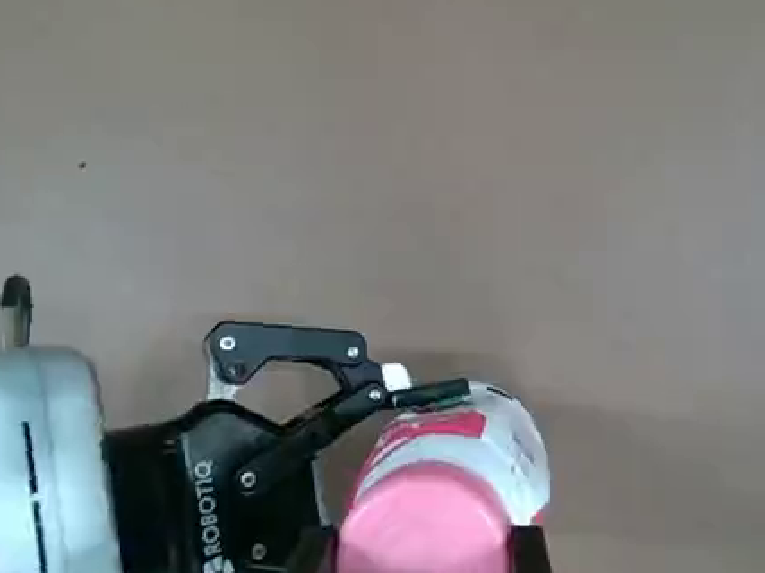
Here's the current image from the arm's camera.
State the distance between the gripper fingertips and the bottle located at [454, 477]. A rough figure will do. about 2cm
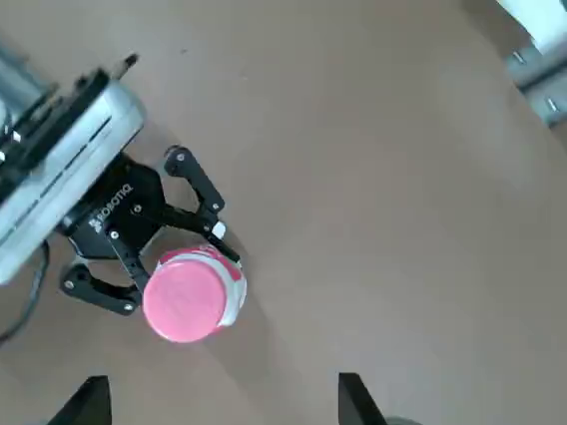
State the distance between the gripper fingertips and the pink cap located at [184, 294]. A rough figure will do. about 5cm
